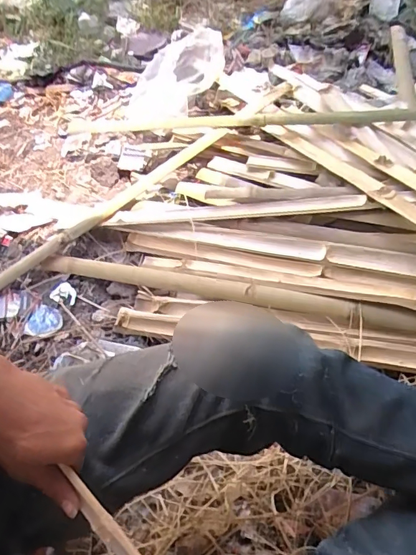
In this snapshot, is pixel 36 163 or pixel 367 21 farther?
pixel 367 21

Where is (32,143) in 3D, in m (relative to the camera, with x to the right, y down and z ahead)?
(-0.446, -0.340, 1.132)

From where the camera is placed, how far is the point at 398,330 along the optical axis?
74.7 cm

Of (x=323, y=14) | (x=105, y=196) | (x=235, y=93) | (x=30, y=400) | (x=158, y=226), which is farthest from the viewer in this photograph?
(x=323, y=14)

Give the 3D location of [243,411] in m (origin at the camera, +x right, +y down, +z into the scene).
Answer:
(0.038, 0.143, 0.476)

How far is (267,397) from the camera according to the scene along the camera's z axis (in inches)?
18.69

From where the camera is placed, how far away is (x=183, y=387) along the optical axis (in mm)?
480

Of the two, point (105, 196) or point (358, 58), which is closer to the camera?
point (105, 196)

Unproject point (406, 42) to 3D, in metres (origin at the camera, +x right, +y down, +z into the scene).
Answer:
(0.578, -0.685, 1.375)

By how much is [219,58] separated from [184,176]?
0.354m

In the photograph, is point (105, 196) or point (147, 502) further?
point (105, 196)

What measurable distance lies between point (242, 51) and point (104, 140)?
0.554 m

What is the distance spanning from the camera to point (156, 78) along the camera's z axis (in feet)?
3.794

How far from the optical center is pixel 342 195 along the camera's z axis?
33.62 inches

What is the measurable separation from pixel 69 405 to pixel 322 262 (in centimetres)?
54.3

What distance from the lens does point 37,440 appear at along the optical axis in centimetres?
36.9

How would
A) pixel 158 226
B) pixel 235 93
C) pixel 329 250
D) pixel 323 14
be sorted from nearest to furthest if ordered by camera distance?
pixel 329 250, pixel 158 226, pixel 235 93, pixel 323 14

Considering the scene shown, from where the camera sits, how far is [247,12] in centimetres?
141.7

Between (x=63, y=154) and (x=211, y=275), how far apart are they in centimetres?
55.0

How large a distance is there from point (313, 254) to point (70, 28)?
1093 millimetres

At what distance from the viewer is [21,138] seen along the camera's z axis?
45.16 inches

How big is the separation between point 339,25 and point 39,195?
3.279ft

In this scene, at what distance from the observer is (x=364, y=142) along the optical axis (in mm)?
988
